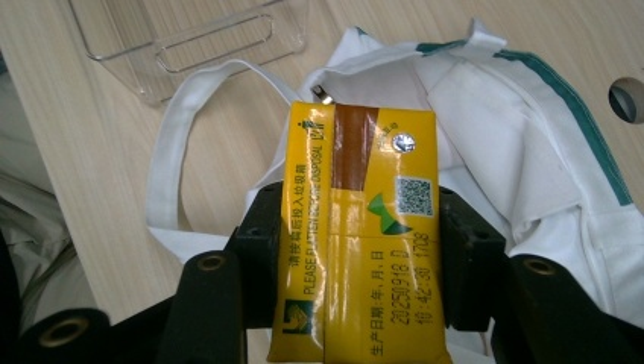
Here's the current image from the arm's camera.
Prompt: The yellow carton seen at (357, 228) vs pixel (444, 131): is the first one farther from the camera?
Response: no

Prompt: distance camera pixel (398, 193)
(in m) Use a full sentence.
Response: Looking through the camera, pixel (398, 193) is about 0.082 metres away.

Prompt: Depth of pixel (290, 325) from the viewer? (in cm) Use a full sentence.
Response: Relative to the camera, pixel (290, 325) sits at a depth of 7.4 centimetres.

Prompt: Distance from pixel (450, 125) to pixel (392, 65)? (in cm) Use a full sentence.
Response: distance from pixel (392, 65) to pixel (450, 125) is roughly 6.8 centimetres

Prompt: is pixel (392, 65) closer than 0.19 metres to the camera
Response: no

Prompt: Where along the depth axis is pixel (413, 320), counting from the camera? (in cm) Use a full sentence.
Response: The distance from the camera to pixel (413, 320) is 7.4 centimetres.

